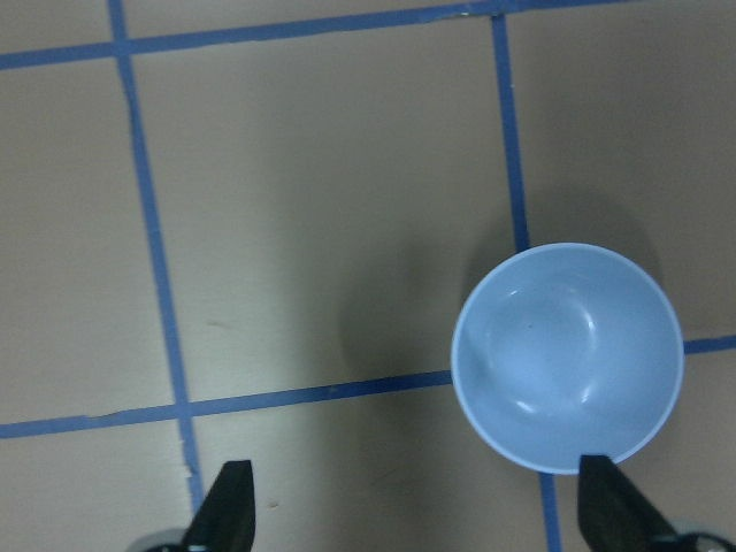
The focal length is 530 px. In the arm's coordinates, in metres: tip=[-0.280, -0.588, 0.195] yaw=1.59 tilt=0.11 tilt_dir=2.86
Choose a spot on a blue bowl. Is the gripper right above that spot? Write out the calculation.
Blue bowl: at (568, 355)
Spot straight below the gripper: (382, 361)
Gap right in the image ~ 0.124 m
Gap up in the image ~ 0.002 m
Image right, in the arm's axes = (cos(yaw), sin(yaw)) = (cos(1.59), sin(1.59)) = (-0.019, 1.000)
Image up, in the arm's axes = (-sin(yaw), cos(yaw)) = (-1.000, -0.019)
Move = gap right * image right + gap up * image up = 0.124 * (-0.019, 1.000) + 0.002 * (-1.000, -0.019) = (-0.004, 0.124) m
Target = tip + move = (-0.280, -0.588) + (-0.004, 0.124) = (-0.284, -0.464) m
Distance to move = sqrt((-0.004)**2 + 0.124**2) = 0.124 m
Lined up (within 0.02 m)? 0.124 >= 0.02, so no
